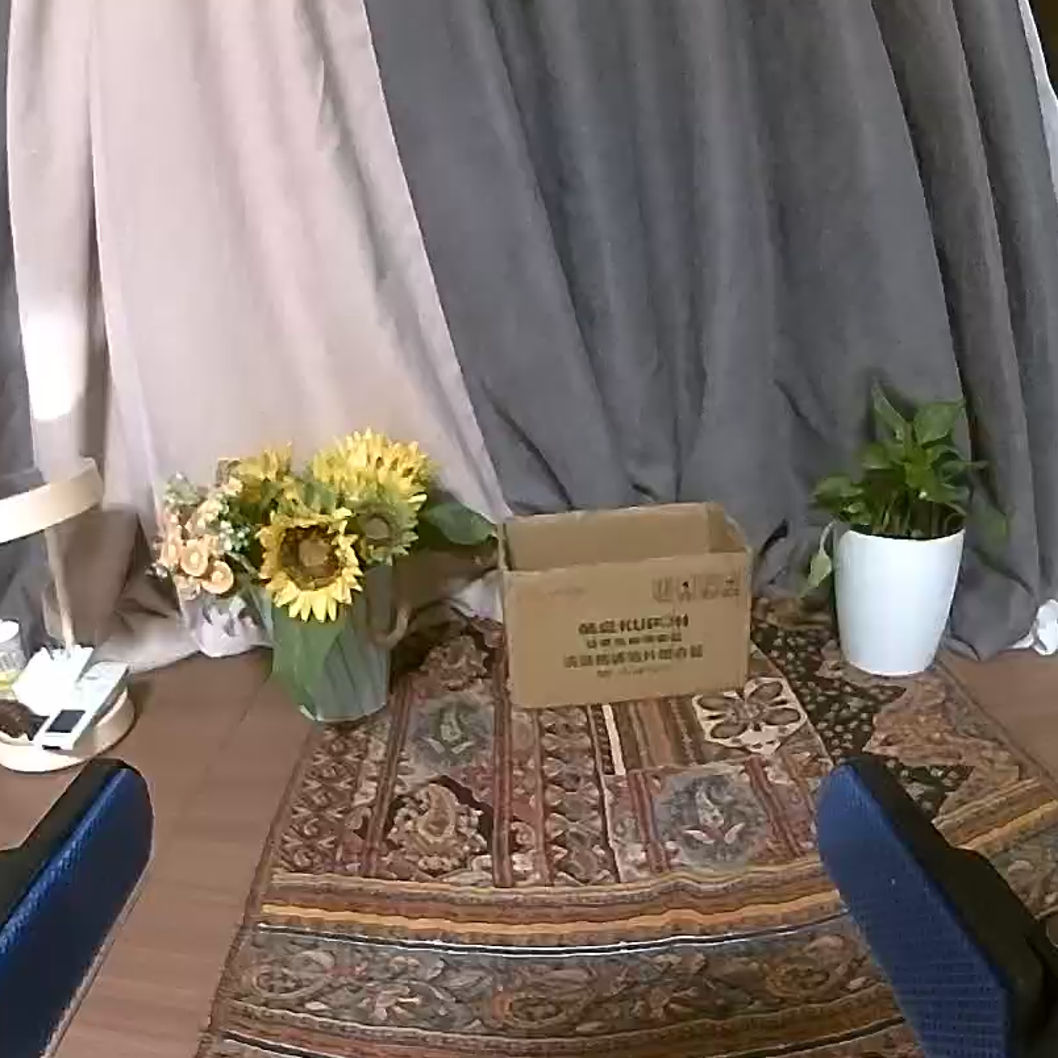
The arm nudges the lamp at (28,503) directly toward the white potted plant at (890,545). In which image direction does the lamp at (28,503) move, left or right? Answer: right
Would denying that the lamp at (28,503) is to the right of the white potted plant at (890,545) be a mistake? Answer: no
